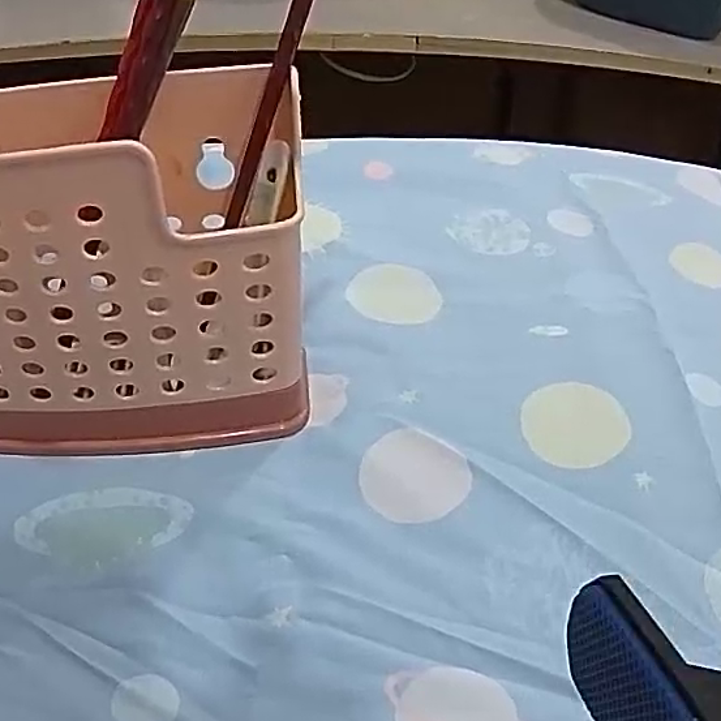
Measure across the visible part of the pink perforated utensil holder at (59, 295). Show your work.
Real size ≈ 15.9 cm
Opposite edges: (50, 83), (84, 452)
Size in the image = √((84 - 50)² + (452 - 83)²) = 371 px
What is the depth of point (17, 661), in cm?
27.9
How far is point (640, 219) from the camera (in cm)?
46.9
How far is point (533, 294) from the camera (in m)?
0.416
